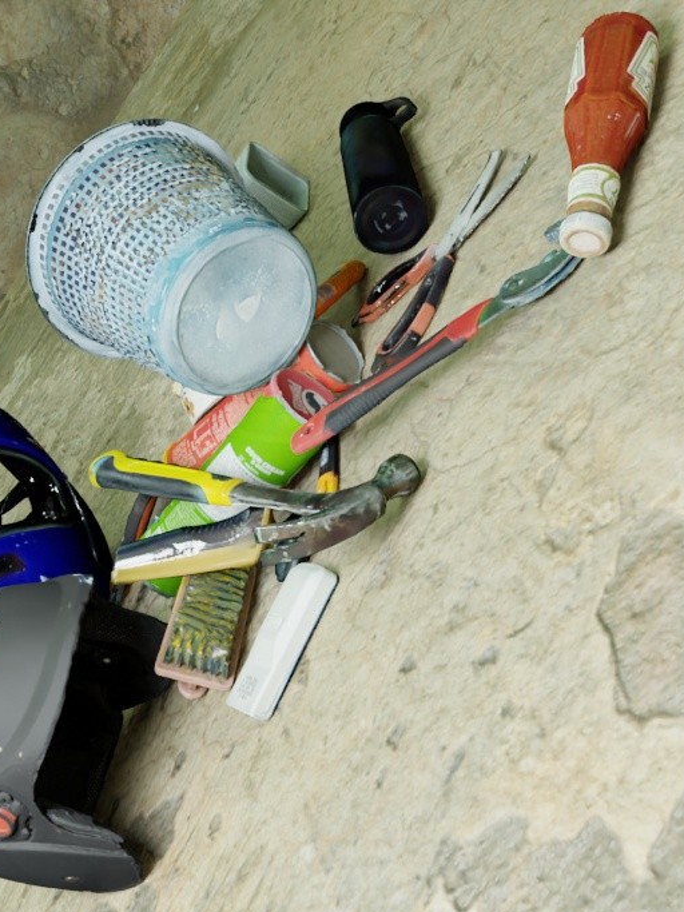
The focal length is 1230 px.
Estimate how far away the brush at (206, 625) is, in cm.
101.8
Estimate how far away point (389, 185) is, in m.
1.164
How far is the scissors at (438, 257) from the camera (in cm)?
105.1
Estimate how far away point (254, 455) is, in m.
1.036
